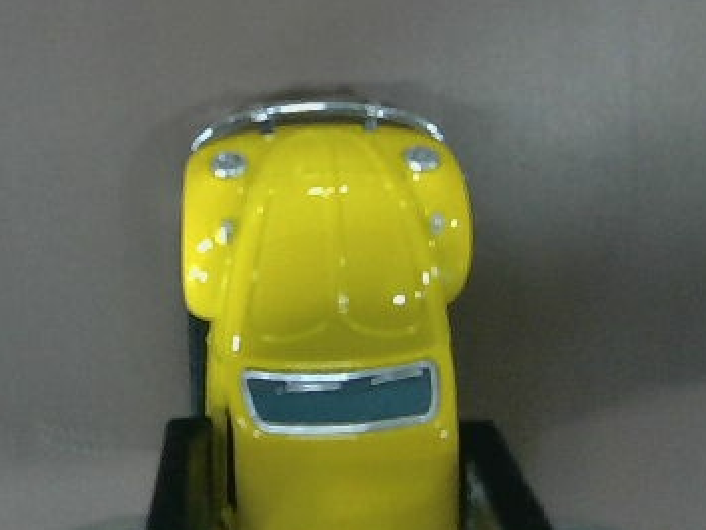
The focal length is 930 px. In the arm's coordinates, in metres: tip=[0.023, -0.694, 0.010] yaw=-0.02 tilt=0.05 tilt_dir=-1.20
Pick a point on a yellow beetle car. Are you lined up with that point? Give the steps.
Yellow beetle car: at (325, 209)
Spot straight below the gripper: (330, 475)
Offset right in the picture ≈ -0.001 m
Offset up in the picture ≈ 0.048 m
Picture right, in the arm's axes = (cos(yaw), sin(yaw)) = (cos(-0.02), sin(-0.02)) = (1.000, -0.020)
Picture up, in the arm's axes = (-sin(yaw), cos(yaw)) = (0.020, 1.000)
Move = offset right × picture right + offset up × picture up = -0.001 × (1.000, -0.020) + 0.048 × (0.020, 1.000) = (0.000, 0.048) m
New position = tip + move = (0.023, -0.694) + (0.000, 0.048) = (0.023, -0.646) m
Distance to move = √(0.000² + 0.048²) = 0.048 m
Lined up (within 0.02 m)? 0.048 ≥ 0.02, so no
